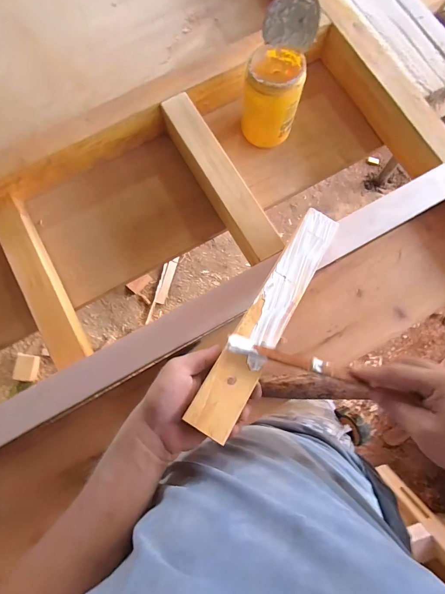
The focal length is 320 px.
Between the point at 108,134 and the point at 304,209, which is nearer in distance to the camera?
the point at 108,134

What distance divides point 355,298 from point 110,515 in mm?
435

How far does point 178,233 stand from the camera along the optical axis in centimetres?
59.2

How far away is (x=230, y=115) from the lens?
62.5cm

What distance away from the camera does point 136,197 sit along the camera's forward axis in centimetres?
60.7

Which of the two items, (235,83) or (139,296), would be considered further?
(139,296)

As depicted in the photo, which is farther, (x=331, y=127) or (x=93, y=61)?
(x=93, y=61)

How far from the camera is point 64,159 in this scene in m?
0.553

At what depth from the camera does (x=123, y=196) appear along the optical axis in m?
0.608

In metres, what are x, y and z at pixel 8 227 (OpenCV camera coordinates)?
(-0.362, -0.118, 0.548)

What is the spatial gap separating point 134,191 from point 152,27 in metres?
0.377

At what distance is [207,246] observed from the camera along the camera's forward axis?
146.2cm

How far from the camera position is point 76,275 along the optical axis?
0.587 m

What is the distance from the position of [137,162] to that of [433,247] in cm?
54.5

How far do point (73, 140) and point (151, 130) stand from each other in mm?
138

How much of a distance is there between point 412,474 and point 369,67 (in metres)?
1.386

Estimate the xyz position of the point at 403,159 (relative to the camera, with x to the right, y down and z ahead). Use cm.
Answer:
(32.4, -24.6, 56.3)

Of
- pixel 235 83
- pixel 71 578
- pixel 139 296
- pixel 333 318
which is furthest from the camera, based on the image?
pixel 139 296

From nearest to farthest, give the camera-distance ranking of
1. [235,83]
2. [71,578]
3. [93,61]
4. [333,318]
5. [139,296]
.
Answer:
[71,578] → [333,318] → [235,83] → [93,61] → [139,296]

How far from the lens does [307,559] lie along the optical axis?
223mm

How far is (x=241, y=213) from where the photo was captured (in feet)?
1.672

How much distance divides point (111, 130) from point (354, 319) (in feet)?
1.691

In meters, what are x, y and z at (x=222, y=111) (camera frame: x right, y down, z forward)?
(0.000, -0.366, 0.625)
